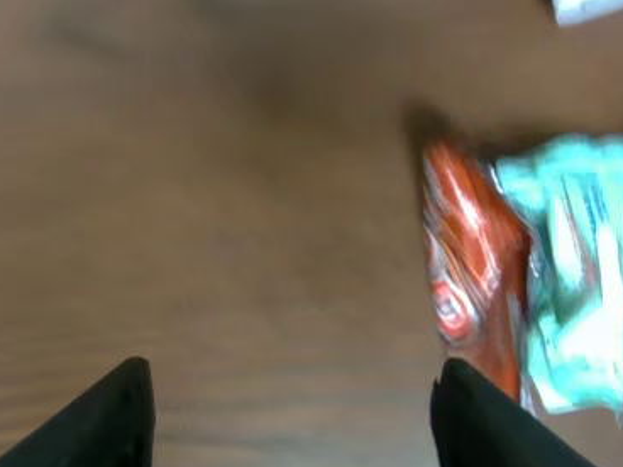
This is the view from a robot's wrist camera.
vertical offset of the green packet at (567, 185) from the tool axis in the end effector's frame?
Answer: down by 2.9 centimetres
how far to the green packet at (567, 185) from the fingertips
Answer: approx. 19.2 centimetres
